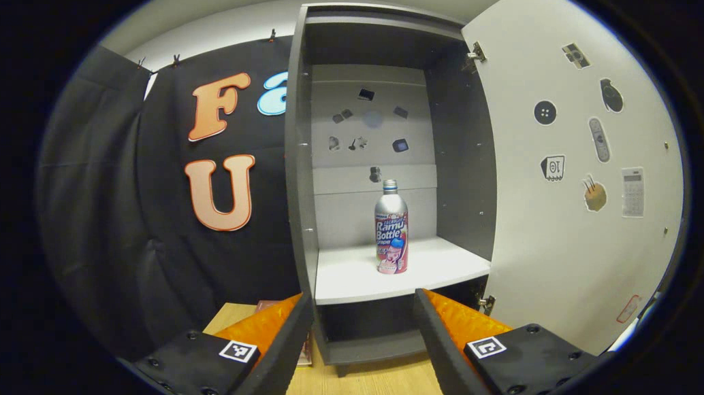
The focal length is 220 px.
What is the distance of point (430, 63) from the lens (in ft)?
1.73

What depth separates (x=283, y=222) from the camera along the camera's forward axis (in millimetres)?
766

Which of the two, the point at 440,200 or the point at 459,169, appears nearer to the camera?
the point at 459,169

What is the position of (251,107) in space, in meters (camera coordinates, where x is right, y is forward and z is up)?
(-0.401, 0.737, 0.400)

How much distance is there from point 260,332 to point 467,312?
11.6cm

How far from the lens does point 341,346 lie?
39.4cm

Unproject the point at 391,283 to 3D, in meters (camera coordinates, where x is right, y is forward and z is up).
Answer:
(0.070, 0.363, -0.176)

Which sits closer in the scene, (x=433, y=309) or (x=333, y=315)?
(x=433, y=309)

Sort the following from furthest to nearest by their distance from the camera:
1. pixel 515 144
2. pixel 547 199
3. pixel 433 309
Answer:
pixel 515 144
pixel 547 199
pixel 433 309

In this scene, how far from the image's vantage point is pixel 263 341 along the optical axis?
0.260 feet

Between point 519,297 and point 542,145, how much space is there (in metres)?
0.29

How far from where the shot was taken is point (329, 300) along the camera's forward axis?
31.8cm

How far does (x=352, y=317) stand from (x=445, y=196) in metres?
0.46

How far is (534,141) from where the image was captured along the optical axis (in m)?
0.24

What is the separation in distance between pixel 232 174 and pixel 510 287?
0.91 meters

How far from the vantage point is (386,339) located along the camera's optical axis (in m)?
0.41

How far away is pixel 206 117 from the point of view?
708 millimetres

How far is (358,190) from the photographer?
2.001 feet

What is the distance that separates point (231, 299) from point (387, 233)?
854 mm

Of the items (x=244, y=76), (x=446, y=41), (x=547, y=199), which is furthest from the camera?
(x=244, y=76)

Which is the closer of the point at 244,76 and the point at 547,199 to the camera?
the point at 547,199

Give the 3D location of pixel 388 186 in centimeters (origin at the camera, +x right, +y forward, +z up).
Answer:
(6.7, 40.4, 2.3)

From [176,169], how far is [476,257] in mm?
1105
